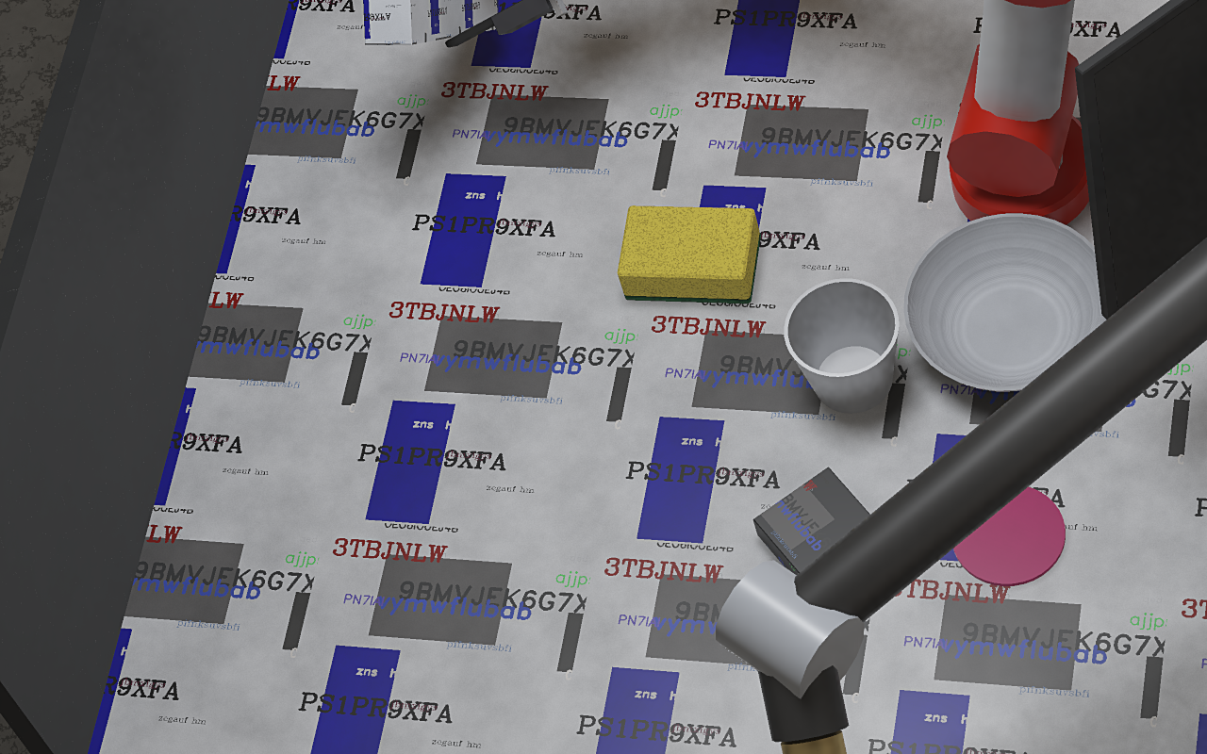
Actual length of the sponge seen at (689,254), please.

0.11 metres or so.

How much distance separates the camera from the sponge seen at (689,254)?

The depth is 2.78 metres.

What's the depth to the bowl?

It's 2.75 metres away.

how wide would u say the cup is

Best guess: 0.09 metres.

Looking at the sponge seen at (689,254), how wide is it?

It measures about 0.08 metres.

